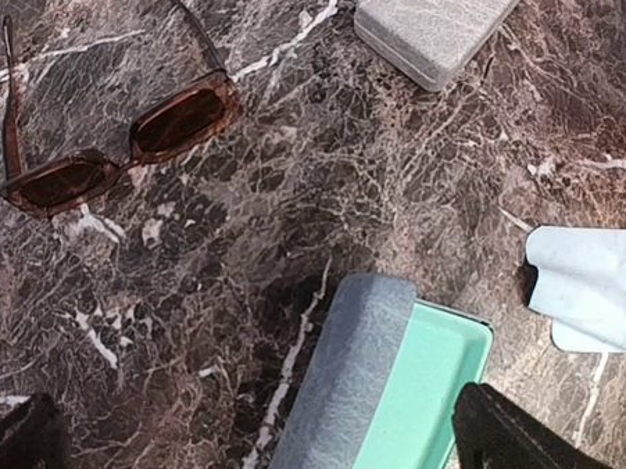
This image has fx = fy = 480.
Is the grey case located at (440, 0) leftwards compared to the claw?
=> No
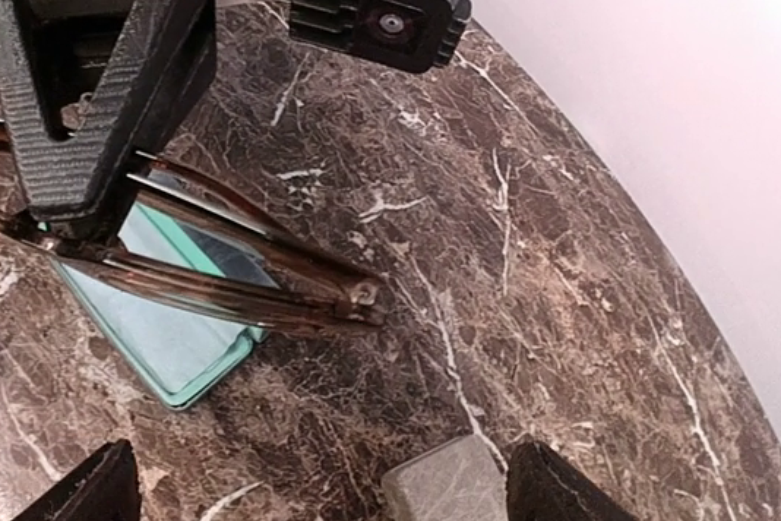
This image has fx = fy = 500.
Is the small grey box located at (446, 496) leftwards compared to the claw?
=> No
